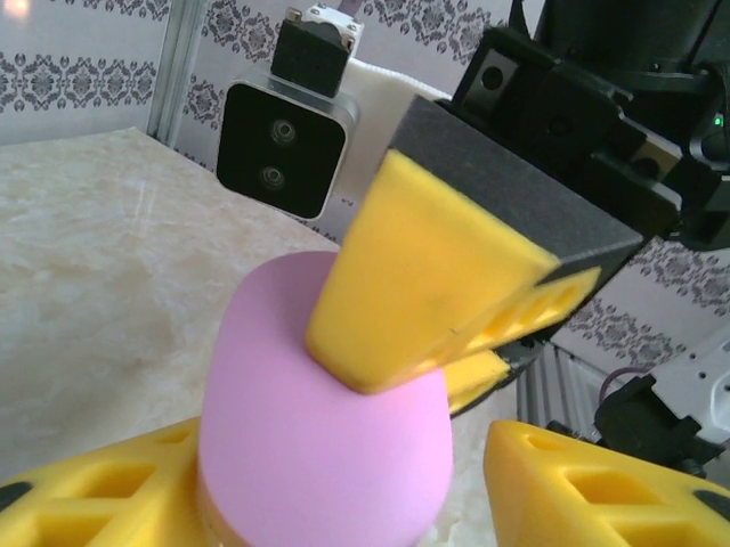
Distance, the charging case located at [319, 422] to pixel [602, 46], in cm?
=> 15.3 centimeters
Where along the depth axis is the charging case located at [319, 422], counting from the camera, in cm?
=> 7.2 centimeters
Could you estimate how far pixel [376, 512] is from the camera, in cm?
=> 6.6 centimeters
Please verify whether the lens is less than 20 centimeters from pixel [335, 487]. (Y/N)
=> Y
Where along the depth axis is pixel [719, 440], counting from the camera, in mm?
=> 356 millimeters
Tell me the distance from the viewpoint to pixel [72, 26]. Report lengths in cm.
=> 56.0 centimeters
